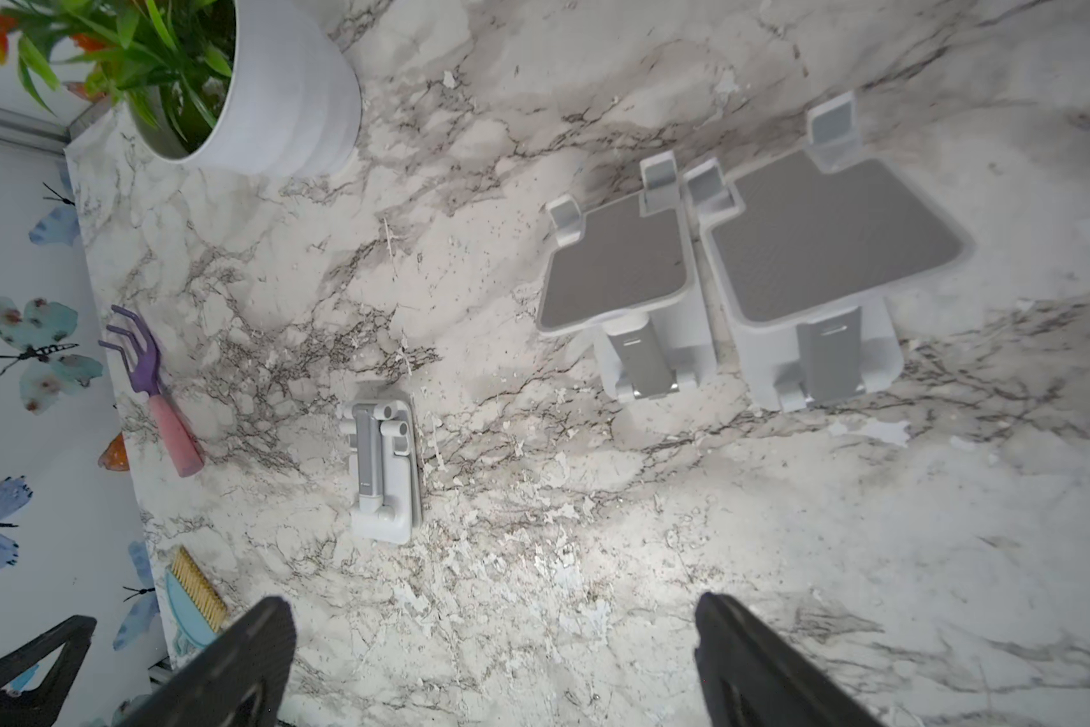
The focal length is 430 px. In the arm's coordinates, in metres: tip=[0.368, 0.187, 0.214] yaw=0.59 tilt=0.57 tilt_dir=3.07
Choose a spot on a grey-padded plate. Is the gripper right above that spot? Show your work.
Grey-padded plate: at (827, 237)
Spot straight below the gripper: (629, 426)
Offset right in the image: about 0.078 m
Offset up in the image: about 0.092 m
Image right, in the arm's axes = (cos(yaw), sin(yaw)) = (cos(0.59), sin(0.59)) = (0.831, 0.556)
Image up, in the arm's axes = (-sin(yaw), cos(yaw)) = (-0.556, 0.831)
Move = offset right * image right + offset up * image up = 0.078 * (0.831, 0.556) + 0.092 * (-0.556, 0.831) = (0.014, 0.120) m
Target = tip + move = (0.368, 0.187) + (0.014, 0.120) = (0.382, 0.307) m
Length of the move = sqrt(0.014^2 + 0.120^2) = 0.121 m
Lined up (within 0.02 m)? 0.121 >= 0.02, so no
